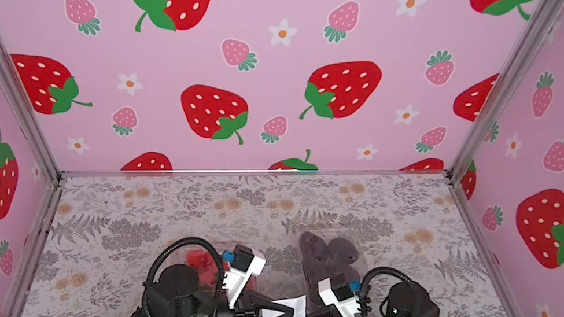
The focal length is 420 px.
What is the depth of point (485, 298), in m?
0.991
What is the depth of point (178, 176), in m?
1.241
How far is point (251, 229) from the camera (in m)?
1.113
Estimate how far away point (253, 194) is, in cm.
119.8
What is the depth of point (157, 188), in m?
1.208
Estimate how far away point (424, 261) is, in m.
1.051
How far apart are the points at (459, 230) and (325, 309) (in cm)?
60.3
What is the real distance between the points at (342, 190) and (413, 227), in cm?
21.2
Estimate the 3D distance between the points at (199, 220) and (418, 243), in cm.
57.3
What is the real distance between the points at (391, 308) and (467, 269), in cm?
53.4
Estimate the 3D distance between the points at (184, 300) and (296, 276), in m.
0.492
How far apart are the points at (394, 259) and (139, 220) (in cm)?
66.5
